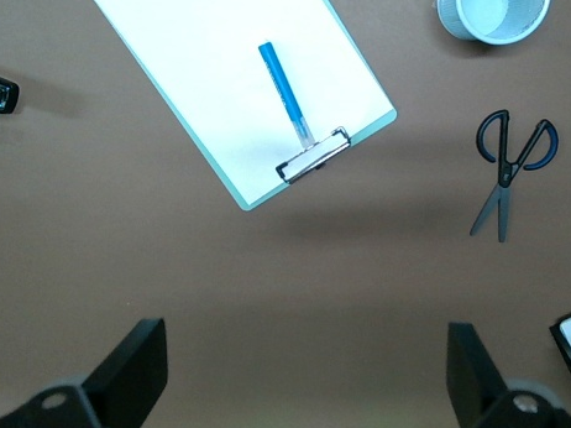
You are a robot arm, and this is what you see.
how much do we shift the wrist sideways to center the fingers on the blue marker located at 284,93 0.051 m to the left
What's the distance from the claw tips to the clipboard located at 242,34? ~0.443 m
